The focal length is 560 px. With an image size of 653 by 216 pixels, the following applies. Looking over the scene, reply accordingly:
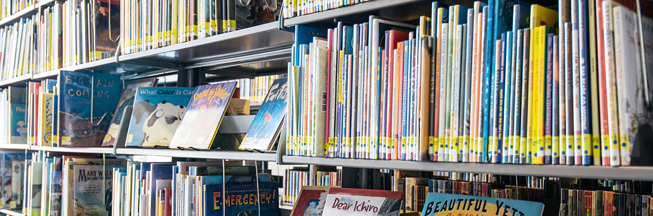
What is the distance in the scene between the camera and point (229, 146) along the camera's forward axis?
176 cm

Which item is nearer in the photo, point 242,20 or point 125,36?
point 242,20

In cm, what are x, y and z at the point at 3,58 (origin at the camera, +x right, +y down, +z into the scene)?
(-174, -27, 303)

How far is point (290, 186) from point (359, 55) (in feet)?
12.0

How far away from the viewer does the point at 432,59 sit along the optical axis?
1063 millimetres

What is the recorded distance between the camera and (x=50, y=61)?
2506mm

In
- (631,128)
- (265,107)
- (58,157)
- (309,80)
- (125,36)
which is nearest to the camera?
(631,128)

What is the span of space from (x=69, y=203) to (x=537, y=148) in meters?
1.96

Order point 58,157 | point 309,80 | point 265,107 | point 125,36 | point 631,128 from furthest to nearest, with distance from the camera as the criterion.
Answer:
1. point 58,157
2. point 125,36
3. point 265,107
4. point 309,80
5. point 631,128

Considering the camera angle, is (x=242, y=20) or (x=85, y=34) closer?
(x=242, y=20)

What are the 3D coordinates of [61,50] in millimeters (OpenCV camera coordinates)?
(-1154, -251, 2443)

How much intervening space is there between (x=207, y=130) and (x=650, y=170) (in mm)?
1214

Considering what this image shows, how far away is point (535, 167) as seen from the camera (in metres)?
0.91

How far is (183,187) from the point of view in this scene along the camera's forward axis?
5.71ft

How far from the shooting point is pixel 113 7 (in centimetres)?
230

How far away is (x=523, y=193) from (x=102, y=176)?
1796 mm

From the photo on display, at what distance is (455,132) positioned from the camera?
1019 millimetres

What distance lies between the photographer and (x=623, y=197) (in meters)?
1.64

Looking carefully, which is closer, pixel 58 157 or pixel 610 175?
pixel 610 175

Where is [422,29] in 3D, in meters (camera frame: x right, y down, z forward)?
(0.18, -0.15, 1.08)

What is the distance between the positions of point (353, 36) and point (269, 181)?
0.73 meters

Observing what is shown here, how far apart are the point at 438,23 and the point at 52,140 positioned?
1820mm

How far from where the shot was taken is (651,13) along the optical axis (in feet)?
3.05
